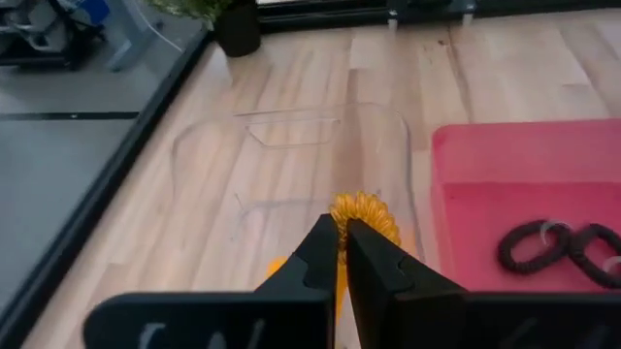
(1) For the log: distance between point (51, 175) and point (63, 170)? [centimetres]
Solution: A straight line from point (51, 175) to point (63, 170) would be 6.7 cm long.
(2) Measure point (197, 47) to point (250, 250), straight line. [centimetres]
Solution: Point (250, 250) lies at a distance from point (197, 47) of about 37.8 cm.
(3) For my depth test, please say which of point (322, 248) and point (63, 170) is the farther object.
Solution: Comparing point (63, 170) and point (322, 248), the more distant object is point (63, 170).
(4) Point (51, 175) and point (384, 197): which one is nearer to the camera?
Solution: Of point (51, 175) and point (384, 197), the lower depth value goes to point (384, 197).
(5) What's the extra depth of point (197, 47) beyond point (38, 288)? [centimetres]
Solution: The range offset of point (197, 47) beyond point (38, 288) is 22.4 cm.
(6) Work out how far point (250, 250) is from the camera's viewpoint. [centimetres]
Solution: The range from the camera to point (250, 250) is 29.0 cm.
